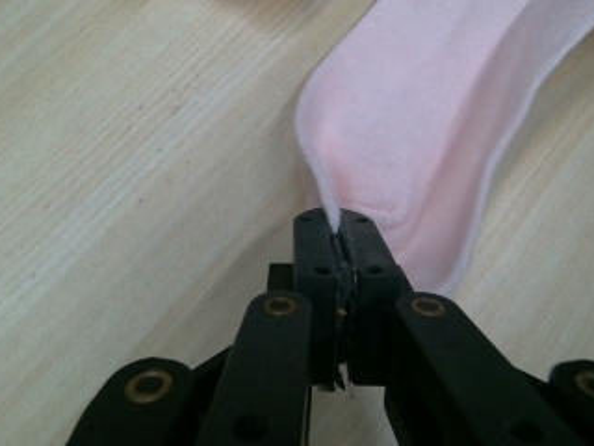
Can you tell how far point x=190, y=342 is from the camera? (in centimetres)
It's roughly 10.7cm from the lens.
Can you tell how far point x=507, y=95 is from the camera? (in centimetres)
It's roughly 12.9cm from the lens.
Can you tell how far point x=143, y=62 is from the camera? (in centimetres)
It's roughly 12.3cm from the lens.
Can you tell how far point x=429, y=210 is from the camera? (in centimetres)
It's roughly 10.5cm from the lens.
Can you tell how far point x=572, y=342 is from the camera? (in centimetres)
It's roughly 11.6cm from the lens.
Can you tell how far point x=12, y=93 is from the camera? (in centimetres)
It's roughly 11.7cm from the lens.
